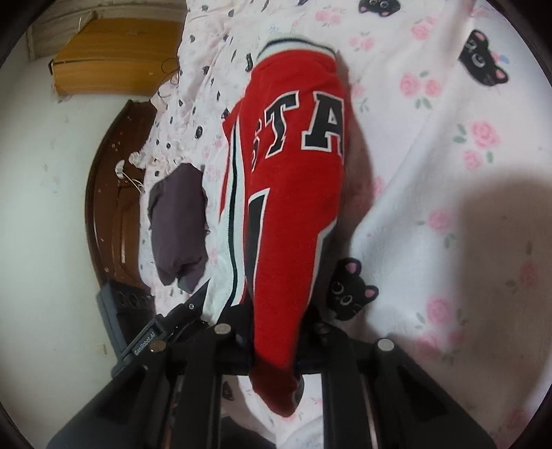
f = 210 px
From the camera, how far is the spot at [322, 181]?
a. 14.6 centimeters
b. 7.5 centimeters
b. 7.5 centimeters

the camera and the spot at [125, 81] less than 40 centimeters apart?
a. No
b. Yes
a. No

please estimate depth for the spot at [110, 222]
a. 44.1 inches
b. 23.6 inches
a. 44.1 inches

